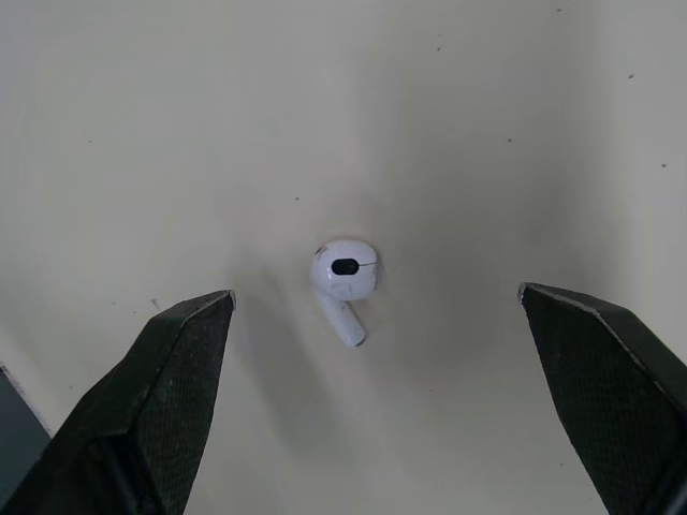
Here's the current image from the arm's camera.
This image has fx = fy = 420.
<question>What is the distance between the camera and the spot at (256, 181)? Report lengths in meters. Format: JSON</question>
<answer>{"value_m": 0.103}</answer>
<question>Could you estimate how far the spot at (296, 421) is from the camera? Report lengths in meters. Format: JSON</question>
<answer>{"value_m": 0.128}</answer>
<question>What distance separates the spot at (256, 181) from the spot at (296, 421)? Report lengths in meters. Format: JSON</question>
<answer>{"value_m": 0.074}</answer>
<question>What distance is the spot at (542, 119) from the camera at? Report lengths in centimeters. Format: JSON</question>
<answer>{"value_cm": 9.8}</answer>
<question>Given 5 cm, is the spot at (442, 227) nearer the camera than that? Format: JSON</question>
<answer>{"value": false}</answer>
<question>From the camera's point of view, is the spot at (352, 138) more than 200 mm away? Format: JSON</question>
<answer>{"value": false}</answer>
